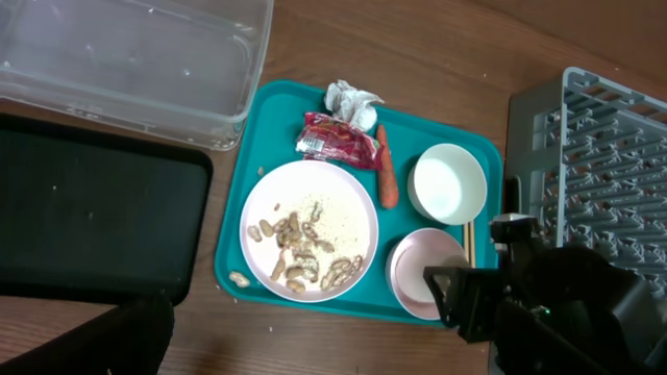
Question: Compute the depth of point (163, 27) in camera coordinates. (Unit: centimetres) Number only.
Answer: 46.2

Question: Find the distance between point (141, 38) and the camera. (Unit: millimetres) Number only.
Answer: 452

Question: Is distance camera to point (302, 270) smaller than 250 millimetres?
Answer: no

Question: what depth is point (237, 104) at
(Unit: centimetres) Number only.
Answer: 47.1

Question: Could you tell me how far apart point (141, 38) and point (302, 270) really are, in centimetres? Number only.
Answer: 38.0

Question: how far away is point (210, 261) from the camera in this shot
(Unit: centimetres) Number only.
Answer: 42.8

